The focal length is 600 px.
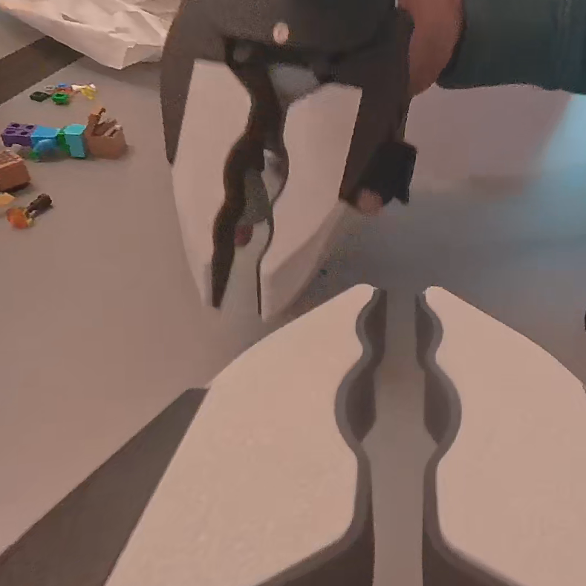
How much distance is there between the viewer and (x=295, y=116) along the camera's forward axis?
23.0 centimetres

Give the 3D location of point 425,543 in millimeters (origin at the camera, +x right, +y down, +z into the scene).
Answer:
(17, 31, 69)

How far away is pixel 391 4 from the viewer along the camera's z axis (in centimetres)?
21.9

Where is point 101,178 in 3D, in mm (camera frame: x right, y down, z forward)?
(-105, -65, 382)

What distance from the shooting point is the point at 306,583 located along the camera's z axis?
6.5 cm

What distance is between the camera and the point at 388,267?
12.33 inches

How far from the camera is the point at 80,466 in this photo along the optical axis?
0.771 ft

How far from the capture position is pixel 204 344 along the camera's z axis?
0.28m

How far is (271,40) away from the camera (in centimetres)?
23.0

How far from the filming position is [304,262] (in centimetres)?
23.1

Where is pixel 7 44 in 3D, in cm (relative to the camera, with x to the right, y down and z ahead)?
(-21.1, -18.9, 53.1)

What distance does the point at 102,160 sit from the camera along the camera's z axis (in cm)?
39.9
